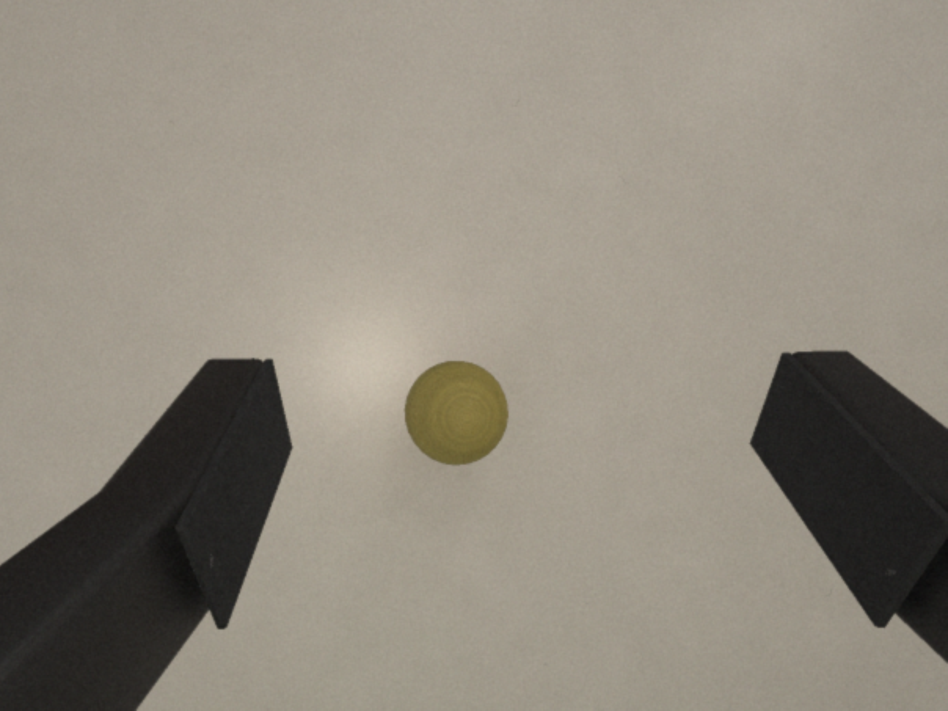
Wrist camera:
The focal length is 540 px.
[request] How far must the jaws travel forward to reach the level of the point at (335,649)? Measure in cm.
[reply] around 5.3 centimetres
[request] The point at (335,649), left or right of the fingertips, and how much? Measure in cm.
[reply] left: 5.7 centimetres
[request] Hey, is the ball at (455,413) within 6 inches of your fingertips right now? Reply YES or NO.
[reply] YES
